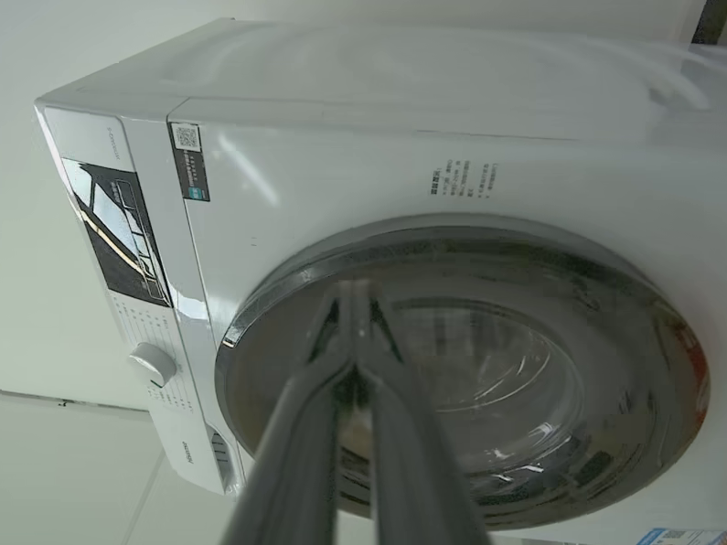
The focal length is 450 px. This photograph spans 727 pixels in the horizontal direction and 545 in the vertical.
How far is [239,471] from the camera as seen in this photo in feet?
2.088

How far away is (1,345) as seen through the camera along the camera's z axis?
4.758ft

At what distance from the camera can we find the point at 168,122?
1.110 feet

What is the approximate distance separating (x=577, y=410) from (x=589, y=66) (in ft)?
1.298

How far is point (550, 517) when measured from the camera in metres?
0.562

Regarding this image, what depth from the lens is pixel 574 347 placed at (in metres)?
0.408

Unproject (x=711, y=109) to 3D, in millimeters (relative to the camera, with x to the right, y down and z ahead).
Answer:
(311, -146, 401)

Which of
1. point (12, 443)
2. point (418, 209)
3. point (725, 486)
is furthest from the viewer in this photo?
point (12, 443)

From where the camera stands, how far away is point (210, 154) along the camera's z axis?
13.67 inches

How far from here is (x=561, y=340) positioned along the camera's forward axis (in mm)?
408

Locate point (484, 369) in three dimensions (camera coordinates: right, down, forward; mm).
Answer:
(137, 111, 518)

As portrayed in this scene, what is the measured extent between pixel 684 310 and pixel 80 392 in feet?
5.893

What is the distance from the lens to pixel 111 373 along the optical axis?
1496mm

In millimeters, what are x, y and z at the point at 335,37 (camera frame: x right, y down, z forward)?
(-40, -332, 632)

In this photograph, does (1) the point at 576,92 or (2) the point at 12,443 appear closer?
(1) the point at 576,92

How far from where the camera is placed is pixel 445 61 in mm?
522

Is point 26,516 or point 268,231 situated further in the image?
point 26,516

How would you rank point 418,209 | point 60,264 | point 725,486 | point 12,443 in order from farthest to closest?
point 12,443 → point 60,264 → point 725,486 → point 418,209

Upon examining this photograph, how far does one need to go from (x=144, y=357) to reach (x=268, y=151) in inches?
12.19

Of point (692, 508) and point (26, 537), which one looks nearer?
point (692, 508)

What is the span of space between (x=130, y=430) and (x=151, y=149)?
1.567m

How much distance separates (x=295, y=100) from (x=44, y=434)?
178.3 cm

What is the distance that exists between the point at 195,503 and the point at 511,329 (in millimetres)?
1334
